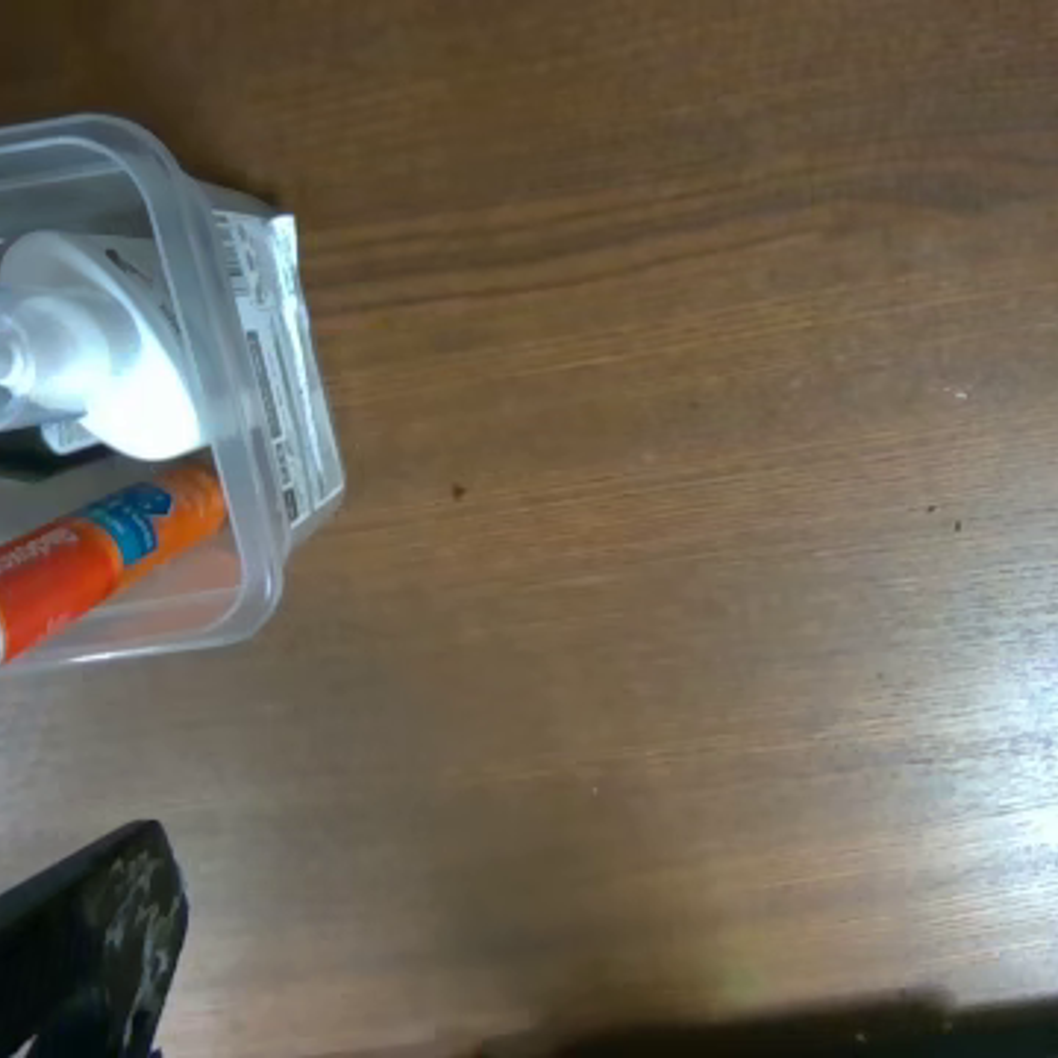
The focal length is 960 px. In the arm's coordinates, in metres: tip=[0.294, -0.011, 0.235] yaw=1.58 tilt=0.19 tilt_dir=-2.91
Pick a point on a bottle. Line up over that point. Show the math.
Bottle: at (39, 348)
Going straight down, the gripper lands at: (648, 455)
Gap right in the picture ~ -0.128 m
Gap up in the picture ~ 0.044 m
Picture right, in the arm's axes = (cos(yaw), sin(yaw)) = (cos(1.58), sin(1.58)) = (-0.009, 1.000)
Picture up, in the arm's axes = (-sin(yaw), cos(yaw)) = (-1.000, -0.009)
Move = gap right * picture right + gap up * picture up = -0.128 * (-0.009, 1.000) + 0.044 * (-1.000, -0.009) = (-0.043, -0.128) m
New position = tip + move = (0.294, -0.011) + (-0.043, -0.128) = (0.251, -0.139) m
Distance to move = sqrt((-0.043)**2 + (-0.128)**2) = 0.135 m
Lined up before moving (within 0.02 m)? 0.135 >= 0.02, so no
